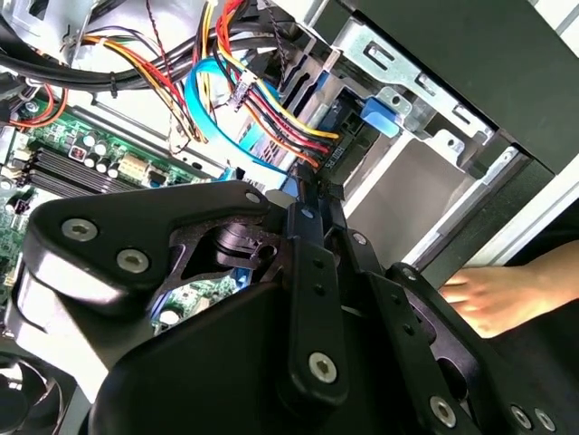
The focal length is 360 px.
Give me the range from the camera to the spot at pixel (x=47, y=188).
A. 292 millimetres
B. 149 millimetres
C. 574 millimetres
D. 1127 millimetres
A. 292 millimetres
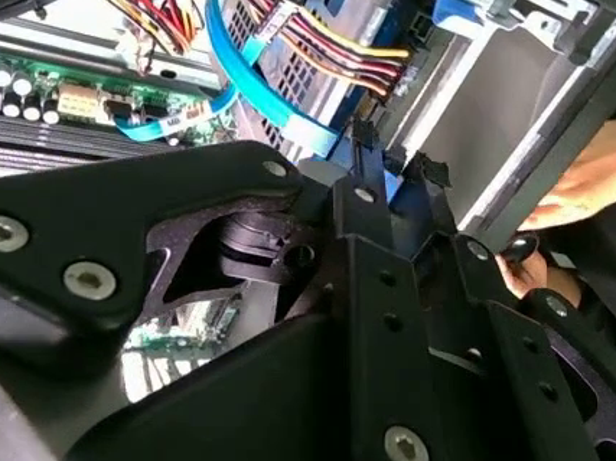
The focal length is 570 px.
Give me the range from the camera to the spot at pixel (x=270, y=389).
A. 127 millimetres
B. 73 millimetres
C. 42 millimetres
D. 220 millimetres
B. 73 millimetres
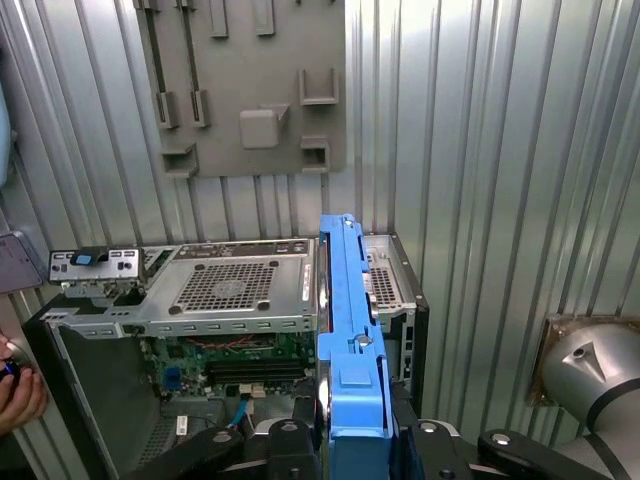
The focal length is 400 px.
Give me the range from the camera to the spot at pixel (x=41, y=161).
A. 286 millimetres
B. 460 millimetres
B. 460 millimetres
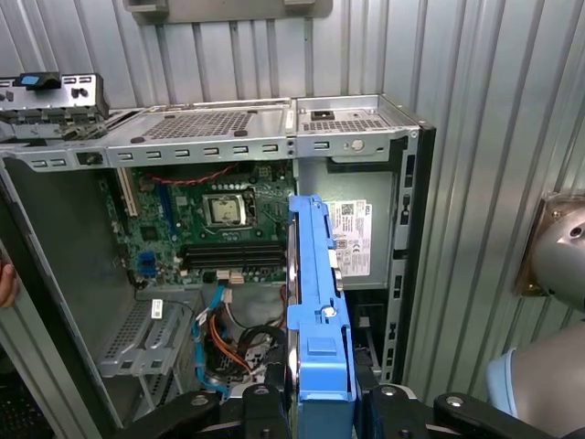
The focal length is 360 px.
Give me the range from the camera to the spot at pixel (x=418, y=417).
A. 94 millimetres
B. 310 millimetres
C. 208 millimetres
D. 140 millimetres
A. 94 millimetres
